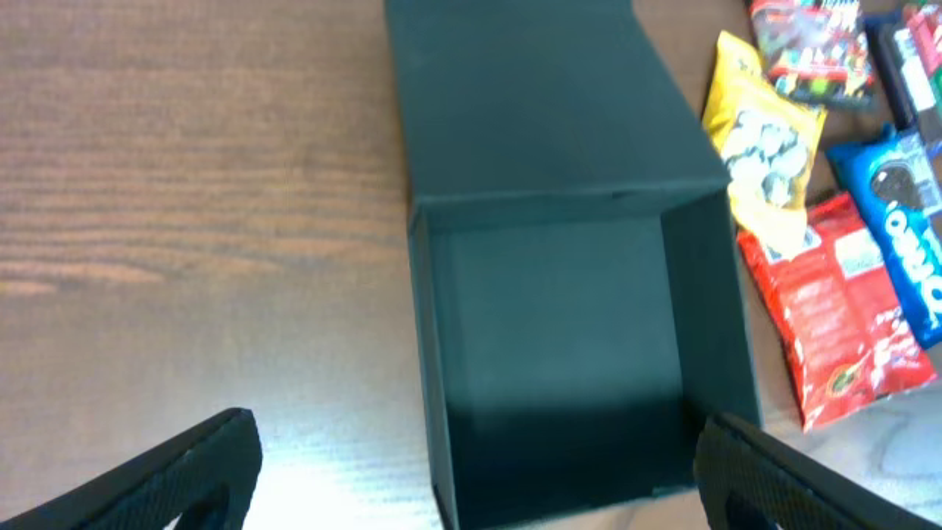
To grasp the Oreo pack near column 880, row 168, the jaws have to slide right.
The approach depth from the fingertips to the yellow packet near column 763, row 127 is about 30 centimetres.
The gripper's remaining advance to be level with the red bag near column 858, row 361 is 22 centimetres.
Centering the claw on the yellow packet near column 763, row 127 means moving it 22 centimetres right and 1 centimetre up.
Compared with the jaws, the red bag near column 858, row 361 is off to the right.
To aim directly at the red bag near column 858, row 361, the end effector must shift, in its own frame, down.
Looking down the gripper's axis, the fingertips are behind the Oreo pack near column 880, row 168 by 30 centimetres.
